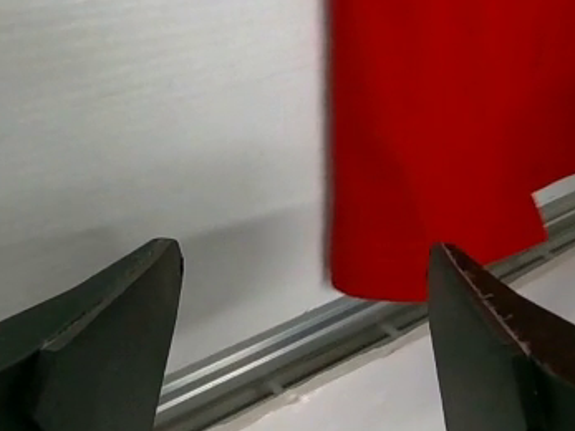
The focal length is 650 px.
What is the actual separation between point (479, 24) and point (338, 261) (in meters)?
0.09

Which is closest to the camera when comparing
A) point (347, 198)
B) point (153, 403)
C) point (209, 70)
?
point (153, 403)

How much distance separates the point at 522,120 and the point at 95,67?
15.5 cm

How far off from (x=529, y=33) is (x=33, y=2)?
159mm

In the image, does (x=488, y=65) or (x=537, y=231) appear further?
(x=537, y=231)

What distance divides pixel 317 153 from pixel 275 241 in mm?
30

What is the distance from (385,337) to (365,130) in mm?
100

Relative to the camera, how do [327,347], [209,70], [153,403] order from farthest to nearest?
1. [327,347]
2. [209,70]
3. [153,403]

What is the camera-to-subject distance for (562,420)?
6.2cm

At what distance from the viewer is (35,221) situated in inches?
6.23

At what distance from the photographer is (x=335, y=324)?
0.24 metres

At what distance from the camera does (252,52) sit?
165 mm

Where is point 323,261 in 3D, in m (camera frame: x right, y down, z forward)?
(0.012, 0.015, 0.218)

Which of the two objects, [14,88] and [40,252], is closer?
[14,88]

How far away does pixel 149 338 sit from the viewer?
0.423ft

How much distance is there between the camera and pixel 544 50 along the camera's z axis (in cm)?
22.3

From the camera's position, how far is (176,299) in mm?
150

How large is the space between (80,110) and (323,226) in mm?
88

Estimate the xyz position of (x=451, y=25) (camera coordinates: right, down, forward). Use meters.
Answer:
(0.050, -0.057, 0.192)

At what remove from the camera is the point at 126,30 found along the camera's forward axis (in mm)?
147

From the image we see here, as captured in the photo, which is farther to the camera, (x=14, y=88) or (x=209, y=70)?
(x=209, y=70)

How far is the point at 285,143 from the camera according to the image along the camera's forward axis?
18.5cm

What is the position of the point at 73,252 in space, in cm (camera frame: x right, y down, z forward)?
(-5.4, 0.9, 16.7)
